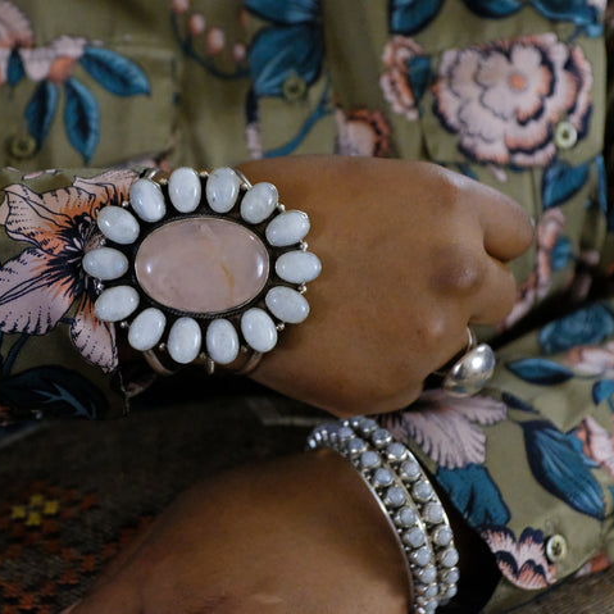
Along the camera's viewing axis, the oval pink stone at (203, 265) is 33.8 cm out.
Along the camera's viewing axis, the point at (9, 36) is 44.1 cm out.
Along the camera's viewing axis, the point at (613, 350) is 43.9 cm out.
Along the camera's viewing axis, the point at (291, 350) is 35.3 cm out.
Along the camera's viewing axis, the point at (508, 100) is 43.7 cm out.
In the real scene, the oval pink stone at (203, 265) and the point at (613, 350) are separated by 20.1 cm, point to point.
